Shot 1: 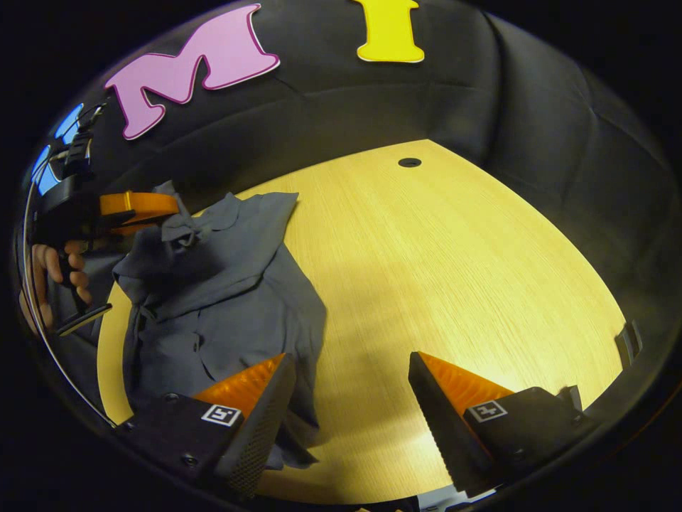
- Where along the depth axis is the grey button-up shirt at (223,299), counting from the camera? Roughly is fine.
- 31 centimetres
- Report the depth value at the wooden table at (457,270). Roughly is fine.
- 26 centimetres
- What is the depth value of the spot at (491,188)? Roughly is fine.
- 35 centimetres
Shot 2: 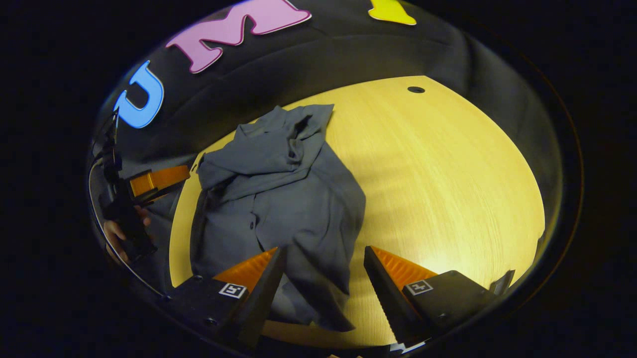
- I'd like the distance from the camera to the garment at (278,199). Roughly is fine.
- 28 centimetres
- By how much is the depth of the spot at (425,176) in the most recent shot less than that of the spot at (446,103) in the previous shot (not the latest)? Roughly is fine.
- 22 centimetres
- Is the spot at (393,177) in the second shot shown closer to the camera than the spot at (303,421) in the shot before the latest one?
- no
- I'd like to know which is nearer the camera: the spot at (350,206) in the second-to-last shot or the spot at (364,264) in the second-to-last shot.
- the spot at (364,264) in the second-to-last shot
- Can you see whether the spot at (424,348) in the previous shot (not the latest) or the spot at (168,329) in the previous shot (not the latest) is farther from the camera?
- the spot at (168,329) in the previous shot (not the latest)
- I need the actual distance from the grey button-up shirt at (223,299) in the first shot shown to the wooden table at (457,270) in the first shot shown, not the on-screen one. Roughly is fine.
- 33 centimetres
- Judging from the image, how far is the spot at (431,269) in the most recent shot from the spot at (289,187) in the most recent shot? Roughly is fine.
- 27 centimetres
